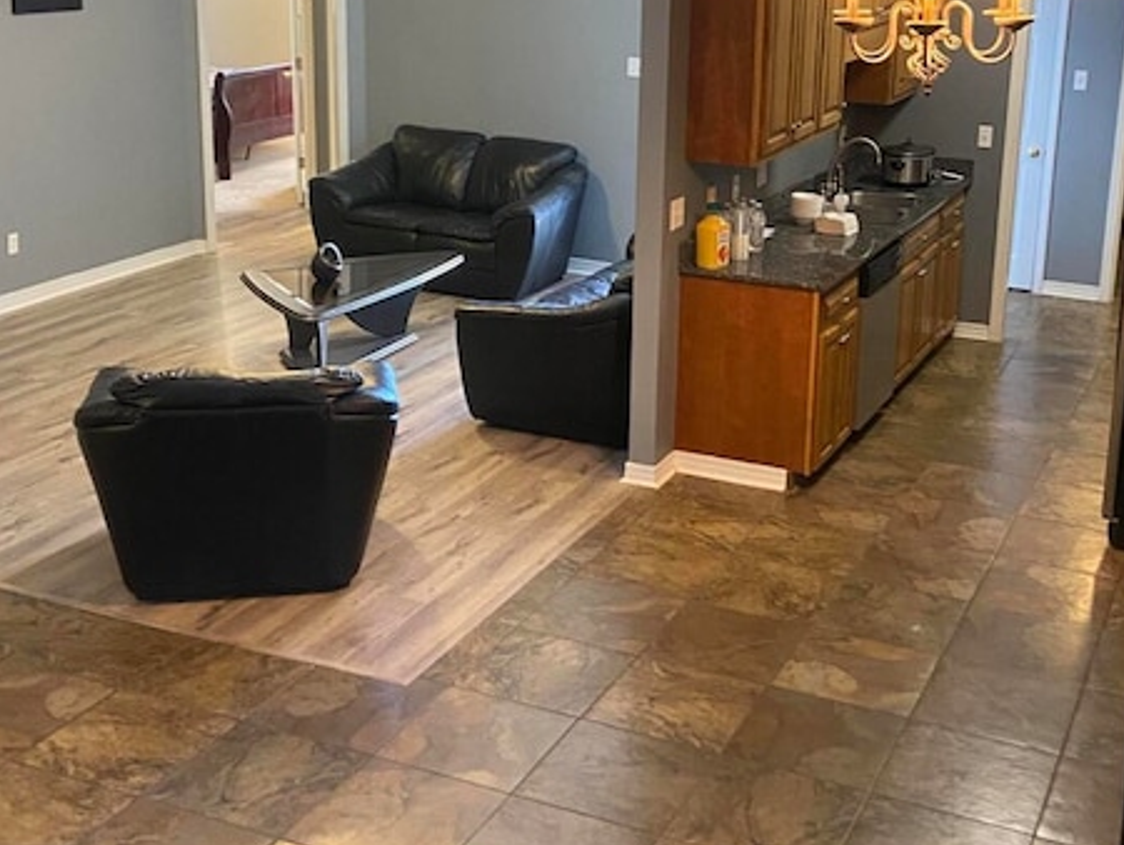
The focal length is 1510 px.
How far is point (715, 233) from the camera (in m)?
6.535
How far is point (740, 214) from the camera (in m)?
6.768
